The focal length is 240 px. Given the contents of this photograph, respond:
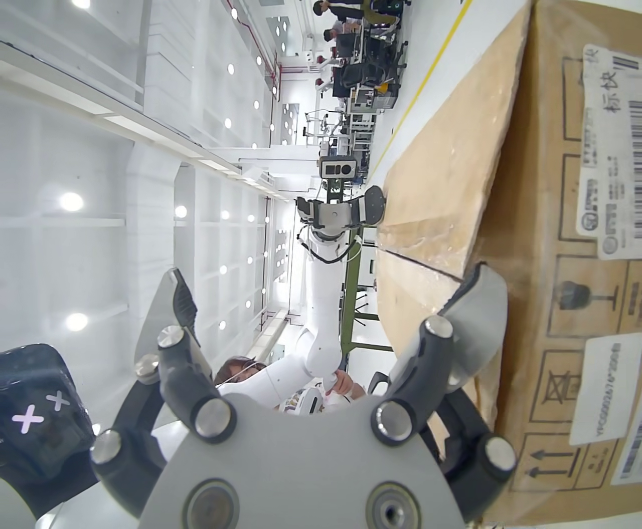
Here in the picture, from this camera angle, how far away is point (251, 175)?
629.8 cm

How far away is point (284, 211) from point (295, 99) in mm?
3195

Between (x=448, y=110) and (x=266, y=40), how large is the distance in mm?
8141

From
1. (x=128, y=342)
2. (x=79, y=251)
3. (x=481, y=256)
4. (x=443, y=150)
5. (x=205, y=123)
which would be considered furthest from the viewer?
(x=205, y=123)

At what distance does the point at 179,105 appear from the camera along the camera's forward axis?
4425mm

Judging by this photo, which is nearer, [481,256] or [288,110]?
[481,256]

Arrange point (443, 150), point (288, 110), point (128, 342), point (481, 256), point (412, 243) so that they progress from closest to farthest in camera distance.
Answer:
point (481, 256) < point (443, 150) < point (412, 243) < point (128, 342) < point (288, 110)

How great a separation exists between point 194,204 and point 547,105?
5731mm

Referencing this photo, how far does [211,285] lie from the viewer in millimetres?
5853

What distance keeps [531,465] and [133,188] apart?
5.269 metres

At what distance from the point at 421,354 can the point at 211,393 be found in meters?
0.062

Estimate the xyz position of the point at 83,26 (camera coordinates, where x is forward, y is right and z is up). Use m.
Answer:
(2.914, -3.243, 3.204)

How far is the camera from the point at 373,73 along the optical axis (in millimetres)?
3688

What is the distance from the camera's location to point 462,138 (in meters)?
0.130

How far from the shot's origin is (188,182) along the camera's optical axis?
5073mm

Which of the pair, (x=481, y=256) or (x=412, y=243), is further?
(x=412, y=243)

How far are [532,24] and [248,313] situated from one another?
7.464 meters

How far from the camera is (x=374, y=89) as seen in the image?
392.3cm

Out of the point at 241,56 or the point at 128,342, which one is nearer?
the point at 128,342

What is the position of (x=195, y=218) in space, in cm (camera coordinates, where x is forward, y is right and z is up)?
(509.2, -252.2, 74.0)

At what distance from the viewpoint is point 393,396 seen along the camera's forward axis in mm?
64

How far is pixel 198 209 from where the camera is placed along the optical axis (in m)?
5.260

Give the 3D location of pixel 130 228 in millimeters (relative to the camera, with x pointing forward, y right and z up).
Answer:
(4115, -3219, 422)
